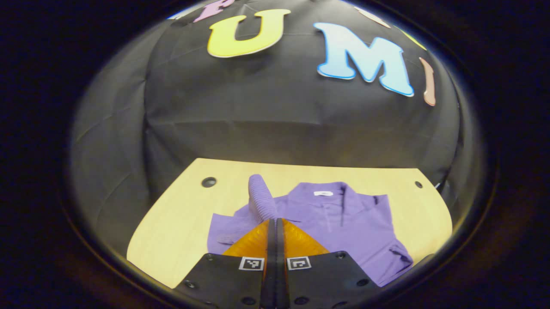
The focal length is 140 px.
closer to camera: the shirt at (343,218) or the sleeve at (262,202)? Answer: The sleeve
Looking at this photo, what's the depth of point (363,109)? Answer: 38.1 centimetres
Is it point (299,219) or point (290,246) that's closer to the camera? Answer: Point (290,246)
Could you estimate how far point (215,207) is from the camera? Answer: 34.6 centimetres
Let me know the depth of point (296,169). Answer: 51.7 centimetres
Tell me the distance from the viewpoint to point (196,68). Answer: 38.8 centimetres
